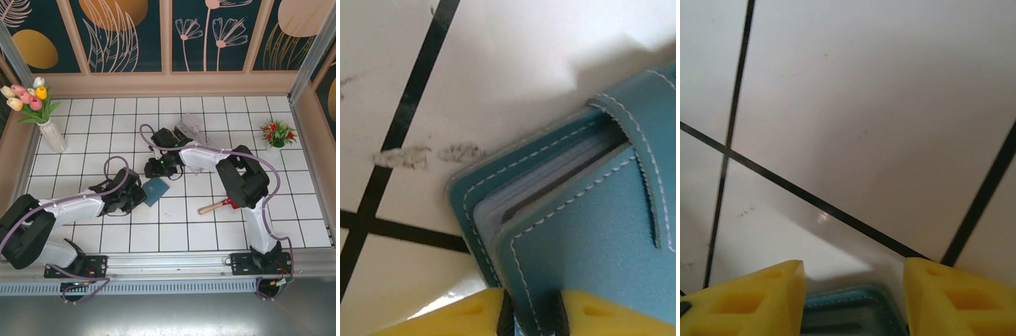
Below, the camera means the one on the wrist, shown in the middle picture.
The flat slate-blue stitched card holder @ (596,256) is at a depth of 97 millimeters.
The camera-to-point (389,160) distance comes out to 86 millimeters.
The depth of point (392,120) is 84 millimeters.
